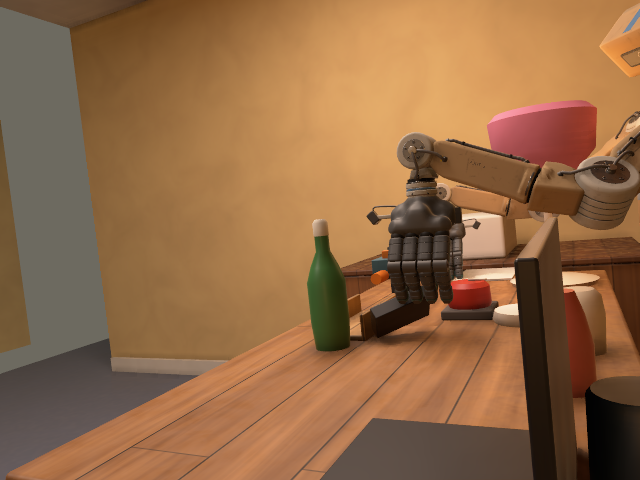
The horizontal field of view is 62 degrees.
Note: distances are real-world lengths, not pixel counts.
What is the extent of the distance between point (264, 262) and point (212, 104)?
42.22 inches

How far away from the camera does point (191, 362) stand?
11.799 feet

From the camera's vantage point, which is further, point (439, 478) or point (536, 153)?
point (536, 153)

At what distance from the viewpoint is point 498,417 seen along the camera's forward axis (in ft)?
2.056

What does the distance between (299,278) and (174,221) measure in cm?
101.8

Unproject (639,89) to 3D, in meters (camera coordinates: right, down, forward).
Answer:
(1.450, -0.683, 2.394)

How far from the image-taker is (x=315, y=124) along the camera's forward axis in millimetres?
3099

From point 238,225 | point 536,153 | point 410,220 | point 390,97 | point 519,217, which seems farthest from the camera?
point 238,225

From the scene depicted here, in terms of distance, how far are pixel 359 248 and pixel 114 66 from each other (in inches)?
87.08

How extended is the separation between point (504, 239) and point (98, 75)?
3.110 meters

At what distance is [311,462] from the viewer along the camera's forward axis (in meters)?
0.564

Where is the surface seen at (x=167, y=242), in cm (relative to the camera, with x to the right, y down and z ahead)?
(-105.9, 1.7, 366.2)

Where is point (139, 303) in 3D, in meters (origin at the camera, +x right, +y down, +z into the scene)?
(-1.309, 0.461, 3.826)

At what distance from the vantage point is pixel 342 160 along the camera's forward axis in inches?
119.94

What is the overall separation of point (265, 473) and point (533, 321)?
1.357 feet

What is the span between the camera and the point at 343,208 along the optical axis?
10.076 ft

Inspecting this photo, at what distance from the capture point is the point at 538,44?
2.554 meters

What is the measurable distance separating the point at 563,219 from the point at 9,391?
3.720m

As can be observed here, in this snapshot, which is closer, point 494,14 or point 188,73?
point 494,14

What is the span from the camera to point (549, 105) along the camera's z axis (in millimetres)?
1327

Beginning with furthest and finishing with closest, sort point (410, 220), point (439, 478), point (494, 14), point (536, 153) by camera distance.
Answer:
point (494, 14) > point (536, 153) > point (410, 220) > point (439, 478)

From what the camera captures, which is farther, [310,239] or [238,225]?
[238,225]

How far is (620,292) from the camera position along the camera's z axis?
1848 millimetres
